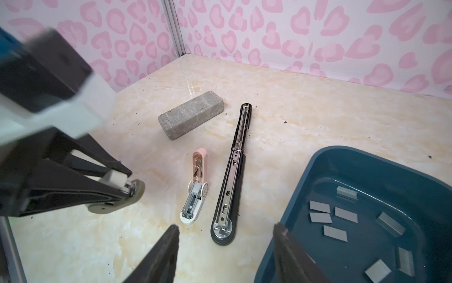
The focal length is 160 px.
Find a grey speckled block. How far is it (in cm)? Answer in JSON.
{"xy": [178, 121], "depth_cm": 36.7}
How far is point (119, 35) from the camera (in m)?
0.595
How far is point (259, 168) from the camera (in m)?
0.301
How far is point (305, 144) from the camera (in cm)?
32.5
